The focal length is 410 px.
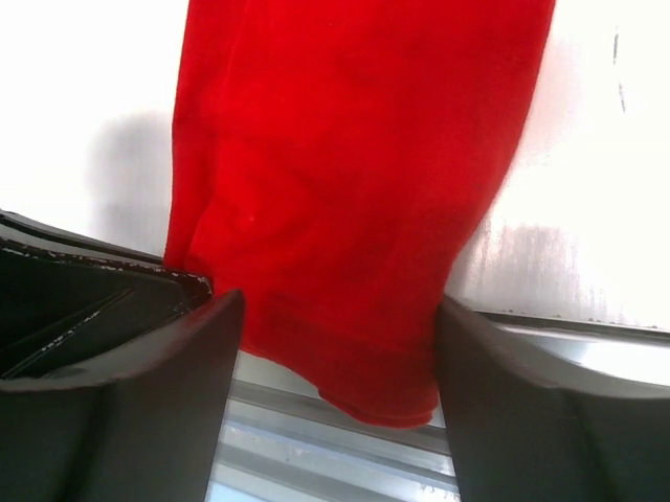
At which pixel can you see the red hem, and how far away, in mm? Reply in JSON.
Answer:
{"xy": [379, 411], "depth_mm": 151}

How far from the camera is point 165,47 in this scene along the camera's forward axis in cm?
22.4

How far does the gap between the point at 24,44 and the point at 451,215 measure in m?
0.31

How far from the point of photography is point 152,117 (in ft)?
0.73

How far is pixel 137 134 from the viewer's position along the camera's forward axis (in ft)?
0.74

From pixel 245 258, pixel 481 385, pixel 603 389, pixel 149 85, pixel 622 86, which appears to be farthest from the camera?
pixel 149 85

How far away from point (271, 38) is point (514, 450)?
0.600ft

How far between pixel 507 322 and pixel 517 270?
0.061 feet

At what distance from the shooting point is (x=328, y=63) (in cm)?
17.3

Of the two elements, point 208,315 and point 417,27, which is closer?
point 208,315

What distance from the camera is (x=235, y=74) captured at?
192mm

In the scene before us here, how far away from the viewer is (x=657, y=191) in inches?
4.90

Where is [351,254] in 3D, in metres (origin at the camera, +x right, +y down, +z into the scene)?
(0.007, 0.003, 0.163)

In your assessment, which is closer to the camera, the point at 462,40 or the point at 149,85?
the point at 462,40

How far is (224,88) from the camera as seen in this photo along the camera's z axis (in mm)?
194

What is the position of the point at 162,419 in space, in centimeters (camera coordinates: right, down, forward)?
(-3.5, 3.6, 8.4)

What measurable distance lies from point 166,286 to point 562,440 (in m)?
0.16

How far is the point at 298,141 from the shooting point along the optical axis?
6.86 inches
